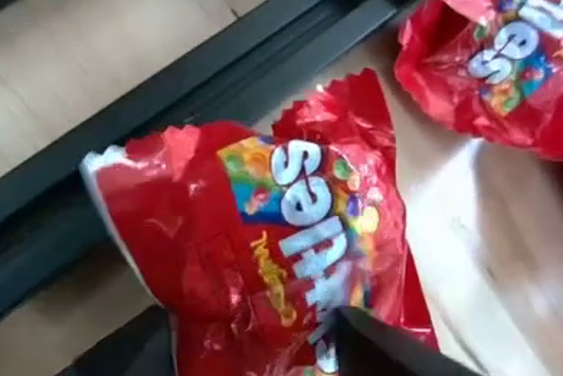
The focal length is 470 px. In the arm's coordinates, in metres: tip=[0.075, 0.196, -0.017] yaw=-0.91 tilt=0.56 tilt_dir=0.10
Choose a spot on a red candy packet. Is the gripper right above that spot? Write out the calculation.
Red candy packet: pixel (254, 260)
Spot straight below the gripper: (257, 330)
Error right in the image: about -0.010 m
Error up in the image: about 0.014 m
Image right, in the arm's axes = (cos(yaw), sin(yaw)) = (cos(-0.91), sin(-0.91)) = (0.614, -0.790)
Image up, in the arm's axes = (-sin(yaw), cos(yaw)) = (0.790, 0.614)
Move = error right * image right + error up * image up = -0.010 * (0.614, -0.790) + 0.014 * (0.790, 0.614) = (0.005, 0.016) m
Goal = tip + move = (0.075, 0.196) + (0.005, 0.016) = (0.080, 0.212) m
Length of the move = sqrt(0.005^2 + 0.016^2) = 0.017 m
Lined up (within 0.02 m)? 0.017 < 0.02, so yes
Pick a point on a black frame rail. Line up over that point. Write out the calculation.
Black frame rail: pixel (10, 260)
Spot straight below the gripper: (257, 330)
Error right in the image: about -0.052 m
Error up in the image: about 0.014 m
Image right, in the arm's axes = (cos(yaw), sin(yaw)) = (cos(-0.91), sin(-0.91)) = (0.614, -0.790)
Image up, in the arm's axes = (-sin(yaw), cos(yaw)) = (0.790, 0.614)
Move = error right * image right + error up * image up = -0.052 * (0.614, -0.790) + 0.014 * (0.790, 0.614) = (-0.021, 0.050) m
Goal = tip + move = (0.075, 0.196) + (-0.021, 0.050) = (0.054, 0.246) m
Length of the move = sqrt((-0.021)^2 + 0.050^2) = 0.054 m
Lined up before the move (within 0.02 m)? 0.054 >= 0.02, so no
